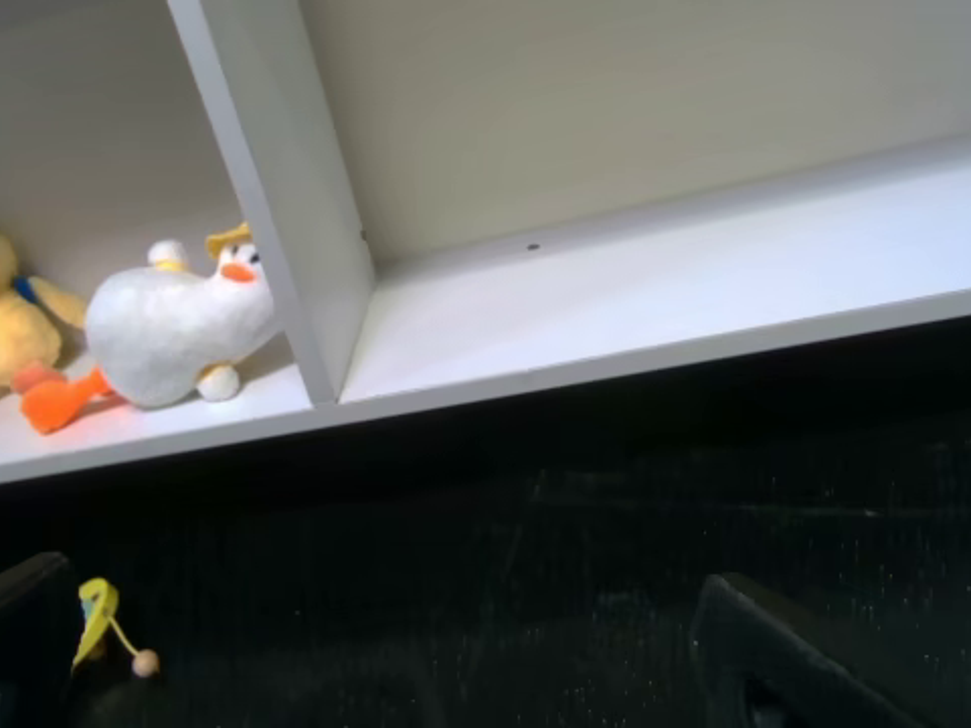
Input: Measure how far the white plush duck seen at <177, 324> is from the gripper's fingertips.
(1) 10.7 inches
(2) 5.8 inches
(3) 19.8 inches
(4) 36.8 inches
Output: (1)
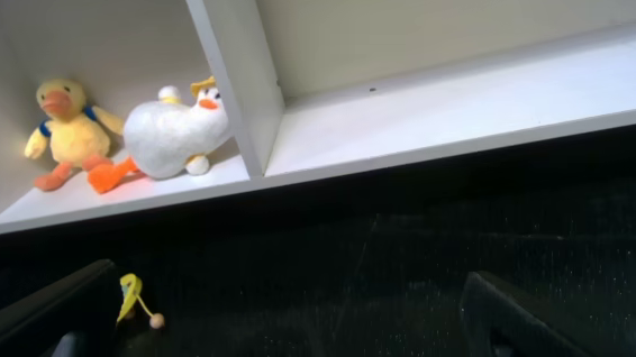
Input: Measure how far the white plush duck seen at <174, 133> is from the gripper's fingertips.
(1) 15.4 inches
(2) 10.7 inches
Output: (2)
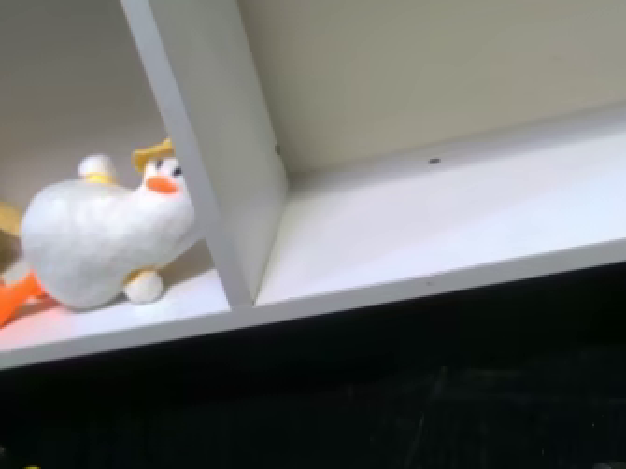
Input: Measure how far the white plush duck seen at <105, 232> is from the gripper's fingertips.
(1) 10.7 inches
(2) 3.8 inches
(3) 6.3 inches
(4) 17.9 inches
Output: (1)
